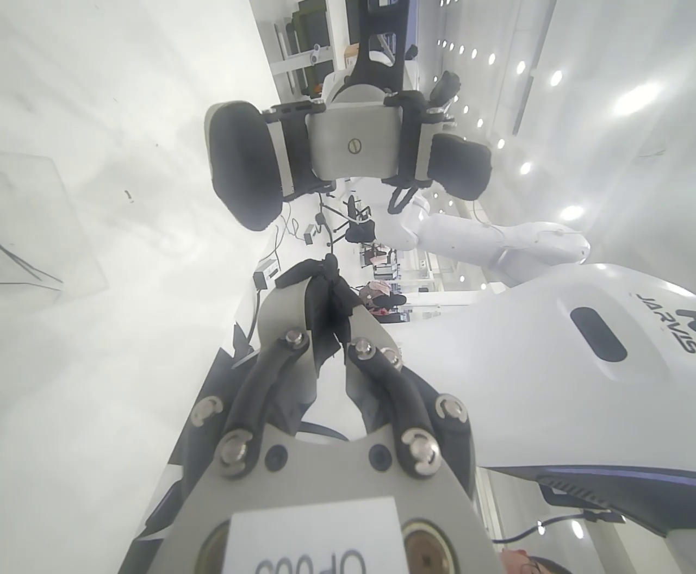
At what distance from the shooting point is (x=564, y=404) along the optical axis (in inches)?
10.46

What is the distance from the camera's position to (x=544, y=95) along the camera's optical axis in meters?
3.84

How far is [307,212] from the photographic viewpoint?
105.54 inches

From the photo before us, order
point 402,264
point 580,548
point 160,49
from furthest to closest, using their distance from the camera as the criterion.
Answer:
point 402,264
point 580,548
point 160,49

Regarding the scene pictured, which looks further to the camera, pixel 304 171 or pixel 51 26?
pixel 51 26

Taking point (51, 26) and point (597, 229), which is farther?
point (597, 229)

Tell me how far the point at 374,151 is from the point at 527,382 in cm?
32.1

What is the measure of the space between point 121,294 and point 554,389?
471 mm

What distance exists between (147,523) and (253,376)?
320 millimetres

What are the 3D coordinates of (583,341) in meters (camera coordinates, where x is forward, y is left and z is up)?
(0.277, -0.284, -0.065)

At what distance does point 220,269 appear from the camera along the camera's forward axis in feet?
1.22

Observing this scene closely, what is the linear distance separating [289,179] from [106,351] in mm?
230

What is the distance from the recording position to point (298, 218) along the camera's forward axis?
244.6cm

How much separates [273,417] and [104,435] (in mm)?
254

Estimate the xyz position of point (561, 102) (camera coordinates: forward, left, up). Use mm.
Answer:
(3610, -3387, 2720)

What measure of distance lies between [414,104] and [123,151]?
280 mm

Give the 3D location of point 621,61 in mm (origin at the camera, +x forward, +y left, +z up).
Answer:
(2889, -3429, 2673)

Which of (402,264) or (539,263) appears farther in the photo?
(402,264)

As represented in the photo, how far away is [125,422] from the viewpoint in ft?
0.77

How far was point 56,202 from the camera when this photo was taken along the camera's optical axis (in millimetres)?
192

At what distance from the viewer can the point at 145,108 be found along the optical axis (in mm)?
267

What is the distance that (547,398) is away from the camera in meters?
0.28

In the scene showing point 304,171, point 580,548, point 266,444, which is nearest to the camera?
point 266,444
